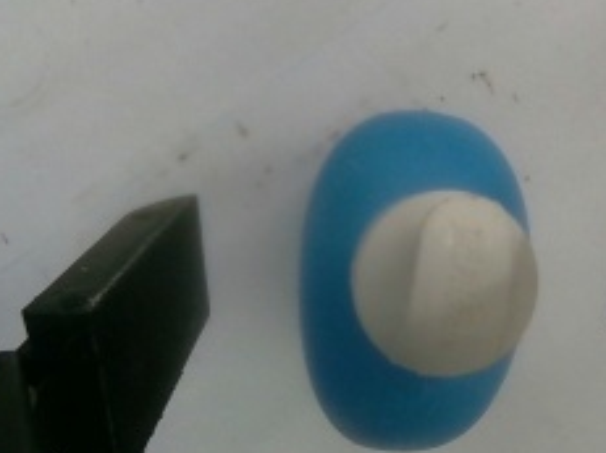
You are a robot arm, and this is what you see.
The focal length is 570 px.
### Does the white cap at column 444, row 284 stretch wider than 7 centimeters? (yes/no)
no

